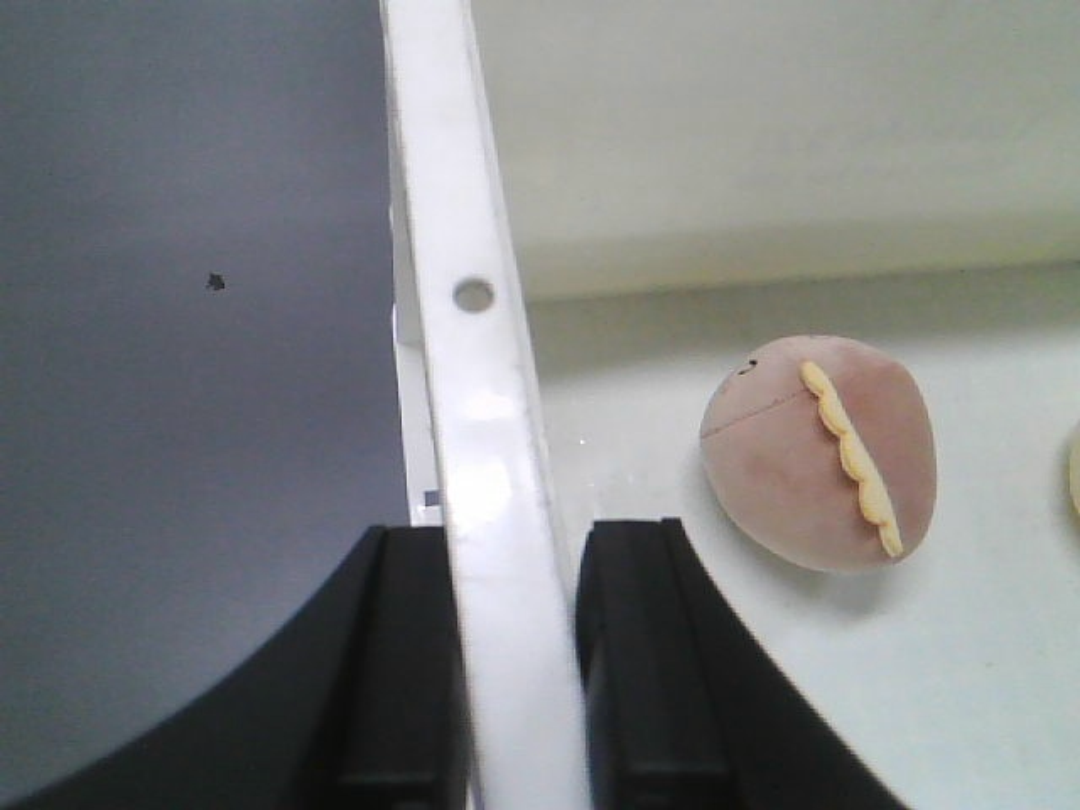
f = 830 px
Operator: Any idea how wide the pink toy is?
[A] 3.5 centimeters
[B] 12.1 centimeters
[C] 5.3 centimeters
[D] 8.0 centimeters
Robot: D
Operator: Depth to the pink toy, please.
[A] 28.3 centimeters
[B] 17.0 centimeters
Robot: A
